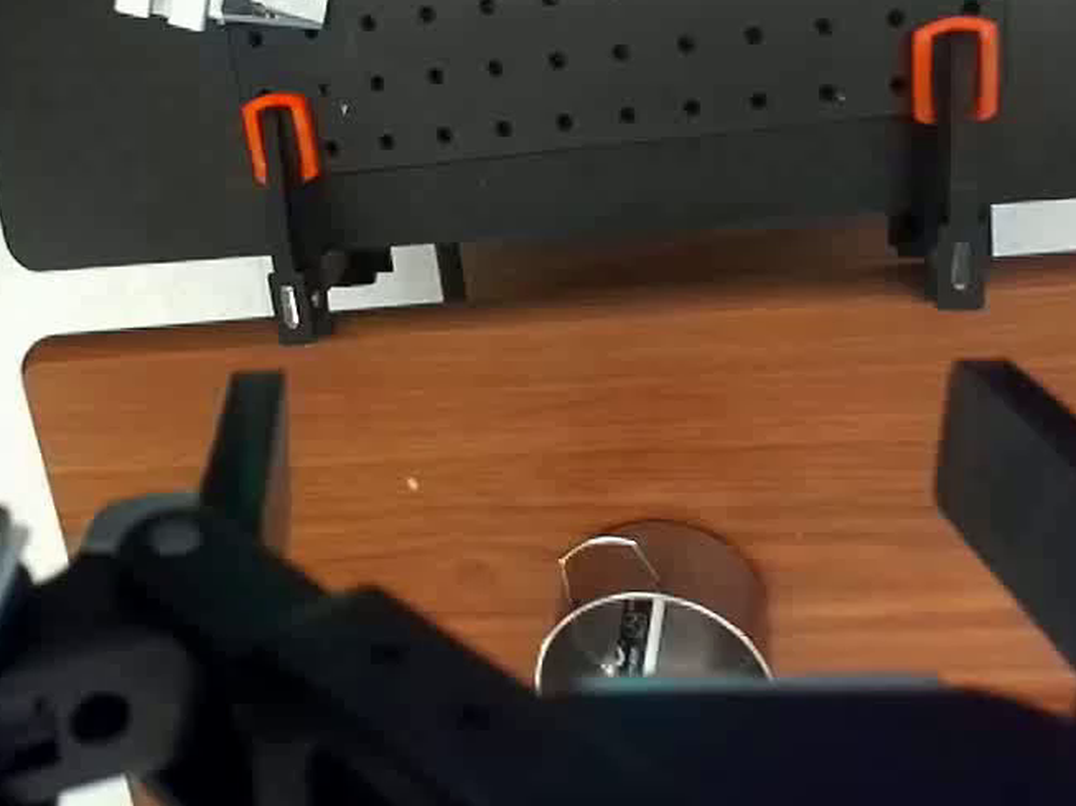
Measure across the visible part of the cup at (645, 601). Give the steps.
Physical size ≈ 9.1 cm
Edges: (559, 607), (767, 594)
Size in the image = √((767 − 559)² + (607 − 594)²) = 208 px
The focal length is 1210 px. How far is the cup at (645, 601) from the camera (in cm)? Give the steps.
Distance from the camera = focal length × physical size / size in the image = 1210 × 9.1 / 208 = 52.9 cm
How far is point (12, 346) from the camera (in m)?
1.671
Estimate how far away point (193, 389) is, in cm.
57.9
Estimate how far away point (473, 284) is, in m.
0.594
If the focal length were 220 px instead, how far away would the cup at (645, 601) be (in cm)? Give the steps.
Distance from the camera = focal length × physical size / size in the image = 220 × 9.1 / 208 = 9.6 cm
